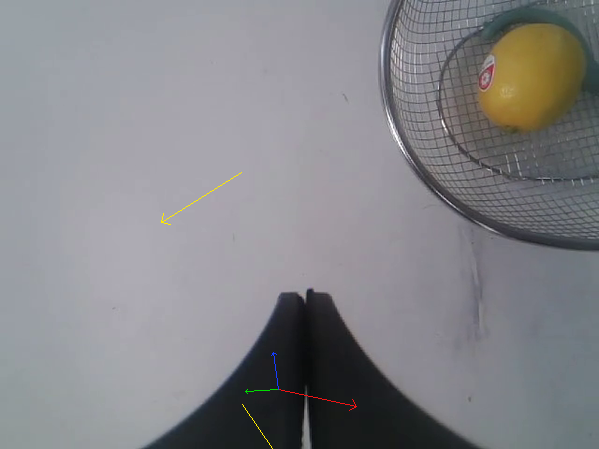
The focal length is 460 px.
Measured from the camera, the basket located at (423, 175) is 252 millimeters away.
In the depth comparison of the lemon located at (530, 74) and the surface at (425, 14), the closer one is the lemon located at (530, 74).
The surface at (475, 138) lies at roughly 314 millimeters from the camera.
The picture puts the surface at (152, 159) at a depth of 310 millimeters.
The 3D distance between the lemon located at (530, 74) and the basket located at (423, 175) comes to 81 millimeters.
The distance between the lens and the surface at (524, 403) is 303 millimeters.
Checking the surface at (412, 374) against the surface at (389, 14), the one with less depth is the surface at (389, 14).
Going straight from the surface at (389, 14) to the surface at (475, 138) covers 110 millimeters.
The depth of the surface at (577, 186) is 314 millimeters.
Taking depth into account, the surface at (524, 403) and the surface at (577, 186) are 148 millimeters apart.
